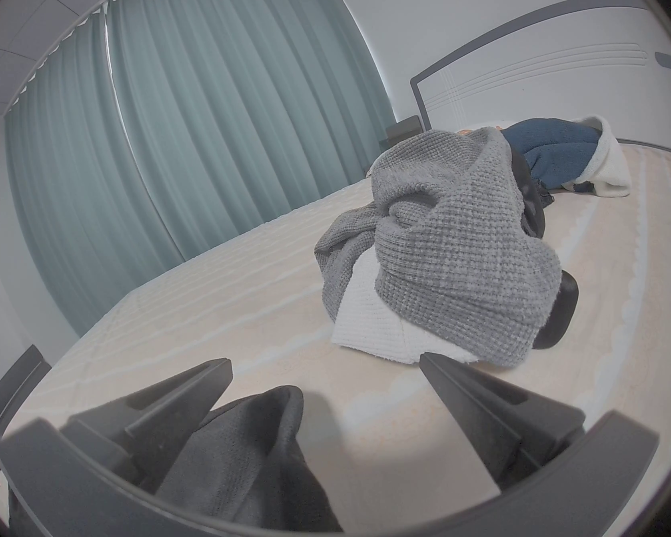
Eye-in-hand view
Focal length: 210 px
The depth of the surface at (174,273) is 0.72 m.
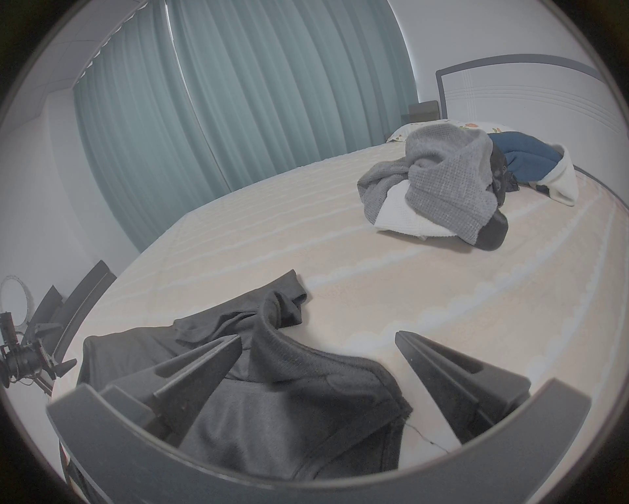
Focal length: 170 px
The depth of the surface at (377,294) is 0.14 m.
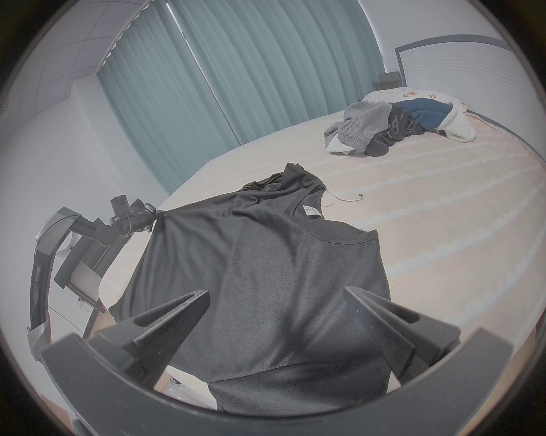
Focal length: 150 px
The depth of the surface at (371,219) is 0.18 m.
